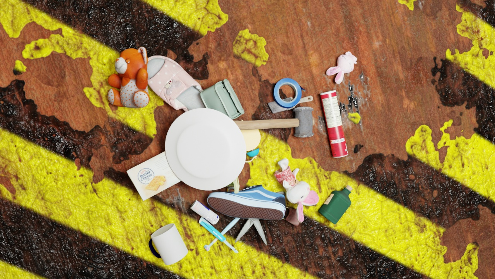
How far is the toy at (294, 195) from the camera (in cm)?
113.2
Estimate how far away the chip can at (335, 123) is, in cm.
115.8
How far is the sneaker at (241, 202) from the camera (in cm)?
110.9
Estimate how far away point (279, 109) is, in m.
1.146
